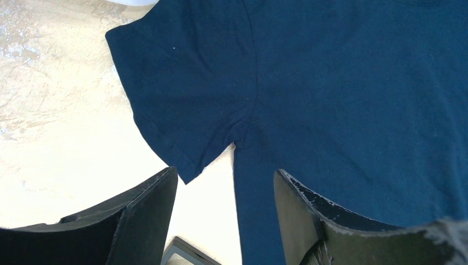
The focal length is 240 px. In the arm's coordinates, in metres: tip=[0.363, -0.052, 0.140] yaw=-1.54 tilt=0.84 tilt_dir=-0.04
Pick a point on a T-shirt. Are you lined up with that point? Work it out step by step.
T-shirt: pixel (315, 81)
Where the gripper would land if lowered vertically: (221, 154)
Error right in the picture ≈ 0.110 m
Error up in the picture ≈ 0.086 m
Picture right, in the arm's axes = (cos(yaw), sin(yaw)) = (cos(-1.54), sin(-1.54)) = (0.031, -1.000)
Picture up, in the arm's axes = (-sin(yaw), cos(yaw)) = (1.000, 0.031)
Move = error right × picture right + error up × picture up = 0.110 × (0.031, -1.000) + 0.086 × (1.000, 0.031) = (0.089, -0.107) m
New position = tip + move = (0.363, -0.052) + (0.089, -0.107) = (0.452, -0.159) m
Length of the move = √(0.089² + (-0.107)²) = 0.139 m
Lined up (within 0.02 m)? 0.139 ≥ 0.02, so no
